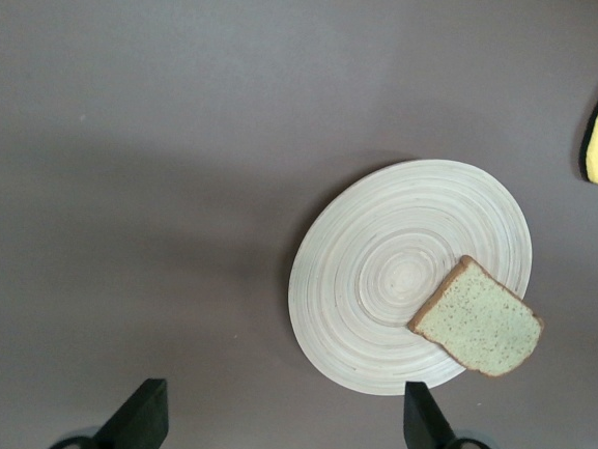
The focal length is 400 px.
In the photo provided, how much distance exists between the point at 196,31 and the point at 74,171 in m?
0.176

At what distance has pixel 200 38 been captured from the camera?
378 mm

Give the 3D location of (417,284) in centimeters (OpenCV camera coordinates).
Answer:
(14.7, 7.5, 49.1)

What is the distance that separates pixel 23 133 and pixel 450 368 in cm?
53.9

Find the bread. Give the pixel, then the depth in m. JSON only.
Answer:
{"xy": [477, 316], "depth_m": 0.477}

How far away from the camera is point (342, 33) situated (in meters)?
0.399

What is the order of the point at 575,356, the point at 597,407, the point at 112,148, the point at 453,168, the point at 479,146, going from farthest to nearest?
the point at 597,407 > the point at 575,356 > the point at 479,146 > the point at 453,168 > the point at 112,148

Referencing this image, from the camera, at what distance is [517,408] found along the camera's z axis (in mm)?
602

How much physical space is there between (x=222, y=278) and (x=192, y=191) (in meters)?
0.103

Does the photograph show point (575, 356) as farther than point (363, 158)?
Yes

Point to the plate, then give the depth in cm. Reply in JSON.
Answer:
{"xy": [382, 285], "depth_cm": 48.3}

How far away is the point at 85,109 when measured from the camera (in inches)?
14.87

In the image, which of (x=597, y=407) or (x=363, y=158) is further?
(x=597, y=407)

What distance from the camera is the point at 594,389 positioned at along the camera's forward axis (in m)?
0.623

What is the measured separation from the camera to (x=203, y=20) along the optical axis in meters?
0.374

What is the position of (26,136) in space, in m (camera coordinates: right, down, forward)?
(-0.249, -0.080, 0.375)

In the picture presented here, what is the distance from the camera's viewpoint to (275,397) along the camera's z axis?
1.682ft

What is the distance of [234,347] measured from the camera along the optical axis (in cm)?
48.0

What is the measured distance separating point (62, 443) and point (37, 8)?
0.377 metres
